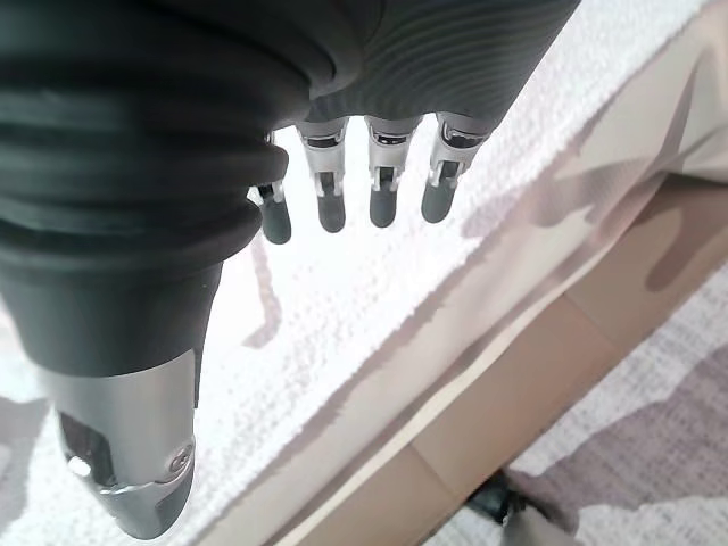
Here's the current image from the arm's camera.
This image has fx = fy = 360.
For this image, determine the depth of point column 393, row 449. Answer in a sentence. From the lens, point column 393, row 449 is about 37.5 centimetres away.
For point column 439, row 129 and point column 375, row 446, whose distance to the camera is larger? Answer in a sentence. Of point column 439, row 129 and point column 375, row 446, the more remote from the camera is point column 375, row 446.
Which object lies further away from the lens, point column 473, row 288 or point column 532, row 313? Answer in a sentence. Between point column 473, row 288 and point column 532, row 313, the one lying at greater depth is point column 532, row 313.
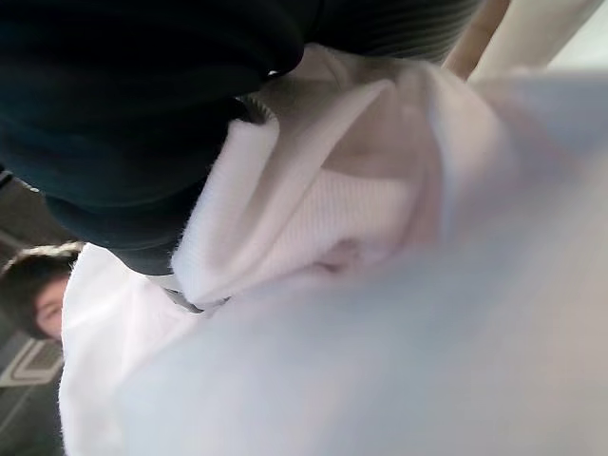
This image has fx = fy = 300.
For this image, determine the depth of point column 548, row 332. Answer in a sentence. From the lens, point column 548, row 332 is about 9.9 centimetres away.
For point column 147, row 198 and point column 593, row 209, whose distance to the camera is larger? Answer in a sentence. Of point column 147, row 198 and point column 593, row 209, the more remote from the camera is point column 593, row 209.
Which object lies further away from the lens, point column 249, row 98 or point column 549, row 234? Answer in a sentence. Between point column 249, row 98 and point column 549, row 234, the one lying at greater depth is point column 549, row 234.
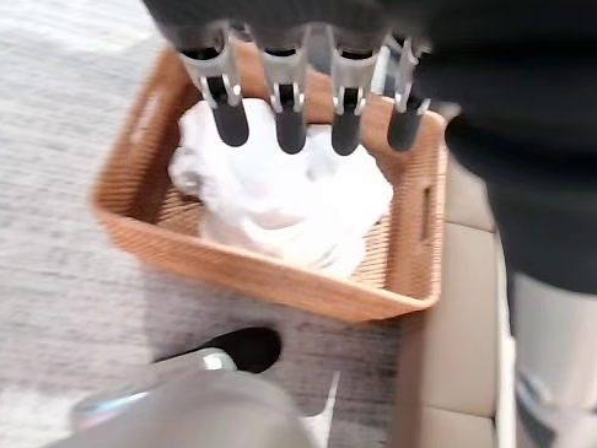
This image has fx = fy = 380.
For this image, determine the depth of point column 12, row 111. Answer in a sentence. From the lens, point column 12, row 111 is about 70.0 centimetres away.
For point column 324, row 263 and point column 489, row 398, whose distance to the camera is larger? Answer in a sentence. Of point column 324, row 263 and point column 489, row 398, the more remote from the camera is point column 324, row 263.
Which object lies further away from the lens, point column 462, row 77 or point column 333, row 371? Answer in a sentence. Between point column 462, row 77 and point column 333, row 371, the one lying at greater depth is point column 333, row 371.
